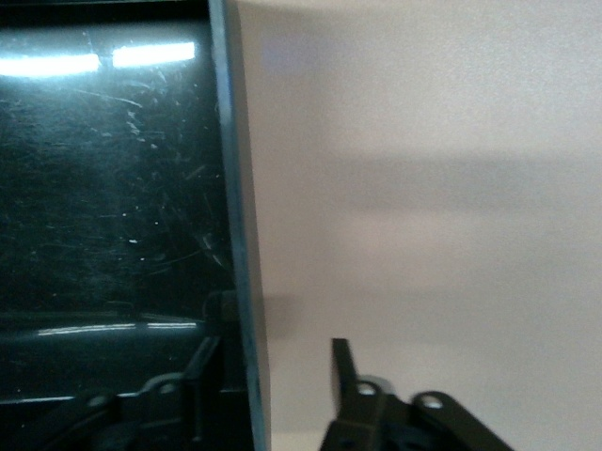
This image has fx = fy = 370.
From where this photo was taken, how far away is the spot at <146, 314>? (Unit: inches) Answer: Looks like 7.5 in.
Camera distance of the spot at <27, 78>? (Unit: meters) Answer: I'd estimate 0.160 m.
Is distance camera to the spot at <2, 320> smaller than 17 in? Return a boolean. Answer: True
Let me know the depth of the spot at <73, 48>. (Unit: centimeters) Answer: It's about 15.7 cm away.
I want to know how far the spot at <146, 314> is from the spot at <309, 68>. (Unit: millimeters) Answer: Roughly 150 mm.
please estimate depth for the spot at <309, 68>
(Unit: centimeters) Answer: It's 17.0 cm away.
